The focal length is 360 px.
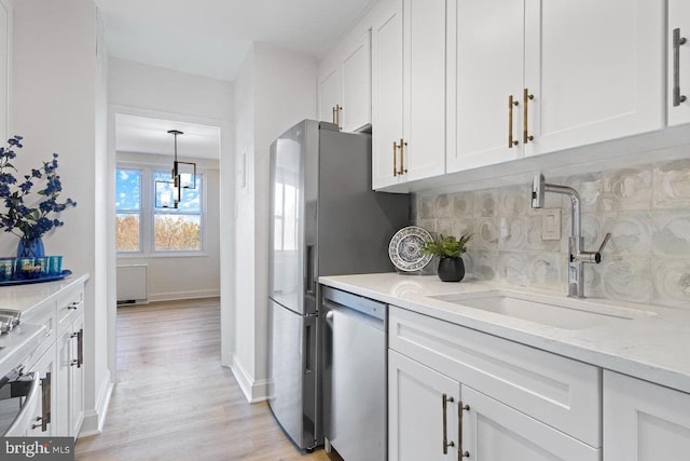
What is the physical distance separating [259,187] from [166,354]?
6.73ft

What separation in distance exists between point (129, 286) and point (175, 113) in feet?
12.7

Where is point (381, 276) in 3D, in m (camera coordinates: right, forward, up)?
(0.20, 2.03, -0.26)

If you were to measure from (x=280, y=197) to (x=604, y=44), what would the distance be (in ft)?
5.87

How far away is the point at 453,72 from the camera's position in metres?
1.55

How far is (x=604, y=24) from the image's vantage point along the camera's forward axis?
1026mm

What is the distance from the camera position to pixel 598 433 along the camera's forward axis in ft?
2.48

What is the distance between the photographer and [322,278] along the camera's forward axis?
6.56 feet

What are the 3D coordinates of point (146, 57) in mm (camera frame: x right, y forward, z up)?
(-1588, 2887, 1377)

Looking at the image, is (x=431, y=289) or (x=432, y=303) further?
(x=431, y=289)

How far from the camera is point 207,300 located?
6.19m

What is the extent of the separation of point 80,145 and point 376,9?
1.90 m

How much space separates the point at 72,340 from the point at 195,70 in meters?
2.32

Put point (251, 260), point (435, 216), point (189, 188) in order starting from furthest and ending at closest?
point (189, 188) → point (251, 260) → point (435, 216)

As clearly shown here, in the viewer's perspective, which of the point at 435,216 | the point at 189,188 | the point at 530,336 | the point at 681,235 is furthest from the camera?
the point at 189,188

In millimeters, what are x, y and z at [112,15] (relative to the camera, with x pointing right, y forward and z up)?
(-1502, 2338, 1387)

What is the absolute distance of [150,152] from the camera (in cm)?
605

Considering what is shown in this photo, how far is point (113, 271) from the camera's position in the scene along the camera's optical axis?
9.17 ft

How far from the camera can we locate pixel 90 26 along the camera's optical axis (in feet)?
7.00

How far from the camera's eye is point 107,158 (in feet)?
8.95

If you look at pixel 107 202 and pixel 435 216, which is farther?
pixel 107 202

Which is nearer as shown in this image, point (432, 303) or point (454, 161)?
point (432, 303)

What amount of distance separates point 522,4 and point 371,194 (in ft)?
3.88
